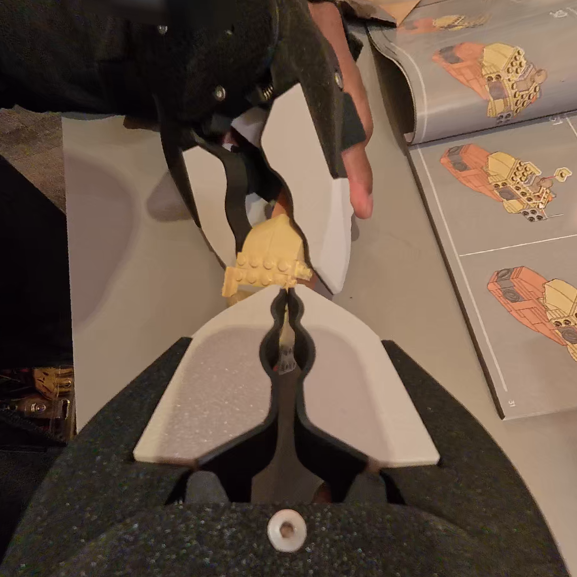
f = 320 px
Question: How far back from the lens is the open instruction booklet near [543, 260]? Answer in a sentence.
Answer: The depth of the open instruction booklet near [543, 260] is 190 mm.

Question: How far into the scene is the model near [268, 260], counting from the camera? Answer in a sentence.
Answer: From the lens, the model near [268, 260] is about 155 mm away.

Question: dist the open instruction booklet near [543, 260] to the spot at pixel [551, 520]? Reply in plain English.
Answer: Straight-line distance, the open instruction booklet near [543, 260] to the spot at pixel [551, 520]: 137 mm.

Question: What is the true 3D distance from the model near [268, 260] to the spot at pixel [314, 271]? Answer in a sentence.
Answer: The real-world distance between the model near [268, 260] and the spot at pixel [314, 271] is approximately 24 mm.

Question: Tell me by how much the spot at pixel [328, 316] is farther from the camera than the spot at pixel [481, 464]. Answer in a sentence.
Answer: The spot at pixel [328, 316] is more remote from the camera than the spot at pixel [481, 464] by 44 mm.

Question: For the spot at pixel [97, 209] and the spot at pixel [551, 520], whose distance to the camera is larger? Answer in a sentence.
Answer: Measured from the camera, the farther of the spot at pixel [97, 209] and the spot at pixel [551, 520] is the spot at pixel [97, 209].

